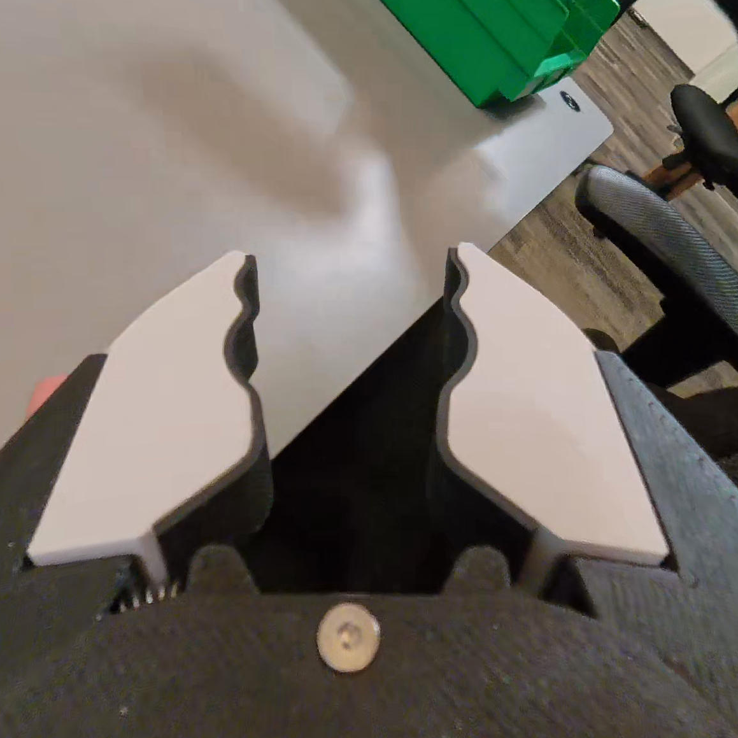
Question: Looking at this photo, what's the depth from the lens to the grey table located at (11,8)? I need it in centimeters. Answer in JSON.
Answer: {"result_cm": 20}

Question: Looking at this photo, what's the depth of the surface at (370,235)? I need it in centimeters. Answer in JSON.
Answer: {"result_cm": 28}

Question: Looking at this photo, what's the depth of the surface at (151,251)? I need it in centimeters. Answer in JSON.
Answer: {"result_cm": 20}

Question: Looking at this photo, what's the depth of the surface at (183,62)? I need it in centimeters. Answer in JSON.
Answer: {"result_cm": 25}

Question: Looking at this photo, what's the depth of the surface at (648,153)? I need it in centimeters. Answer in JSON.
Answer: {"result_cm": 326}

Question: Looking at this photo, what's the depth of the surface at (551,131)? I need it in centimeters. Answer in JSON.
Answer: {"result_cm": 50}

